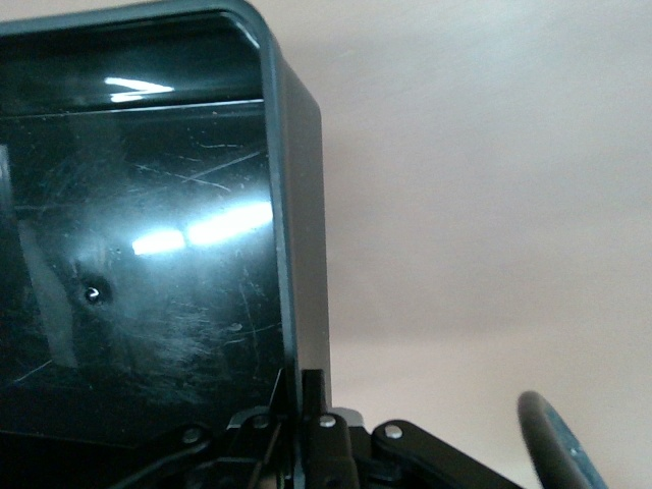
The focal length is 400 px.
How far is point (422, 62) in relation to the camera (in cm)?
29.3

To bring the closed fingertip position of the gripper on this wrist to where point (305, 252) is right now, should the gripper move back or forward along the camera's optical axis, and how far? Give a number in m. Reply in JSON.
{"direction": "back", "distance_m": 0.029}

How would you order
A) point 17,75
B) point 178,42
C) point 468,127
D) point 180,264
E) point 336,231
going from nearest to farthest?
point 178,42
point 17,75
point 180,264
point 468,127
point 336,231

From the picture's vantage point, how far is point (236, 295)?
220 mm

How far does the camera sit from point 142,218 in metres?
0.216

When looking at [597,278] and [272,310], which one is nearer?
[272,310]

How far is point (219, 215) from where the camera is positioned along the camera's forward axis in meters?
0.210

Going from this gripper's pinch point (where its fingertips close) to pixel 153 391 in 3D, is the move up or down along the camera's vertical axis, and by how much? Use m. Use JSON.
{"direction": "down", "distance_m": 0.031}

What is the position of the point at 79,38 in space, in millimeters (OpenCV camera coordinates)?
(-73, -61, 115)

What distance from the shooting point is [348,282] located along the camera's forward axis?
356 millimetres

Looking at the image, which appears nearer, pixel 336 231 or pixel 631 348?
pixel 336 231

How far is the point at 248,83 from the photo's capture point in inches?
6.94

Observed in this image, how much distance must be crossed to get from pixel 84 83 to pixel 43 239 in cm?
11.0

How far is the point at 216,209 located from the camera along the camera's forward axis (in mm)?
209

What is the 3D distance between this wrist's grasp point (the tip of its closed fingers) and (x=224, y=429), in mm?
110

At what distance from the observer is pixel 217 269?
0.218m

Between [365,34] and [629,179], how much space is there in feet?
0.788

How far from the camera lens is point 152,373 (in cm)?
24.0

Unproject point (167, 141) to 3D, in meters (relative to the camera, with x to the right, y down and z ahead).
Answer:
(-0.083, -0.054, 0.202)

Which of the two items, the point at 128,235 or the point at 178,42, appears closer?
the point at 178,42

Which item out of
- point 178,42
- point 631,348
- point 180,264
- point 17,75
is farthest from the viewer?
point 631,348

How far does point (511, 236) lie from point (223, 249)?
0.246 m

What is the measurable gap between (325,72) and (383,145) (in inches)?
2.79

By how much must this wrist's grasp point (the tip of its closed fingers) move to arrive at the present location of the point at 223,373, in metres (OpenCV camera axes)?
(-0.052, 0.016, 0.070)

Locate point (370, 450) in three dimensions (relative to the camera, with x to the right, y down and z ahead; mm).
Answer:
(12, 57, 110)

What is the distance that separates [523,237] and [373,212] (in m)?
0.130

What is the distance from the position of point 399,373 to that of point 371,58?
0.934 ft
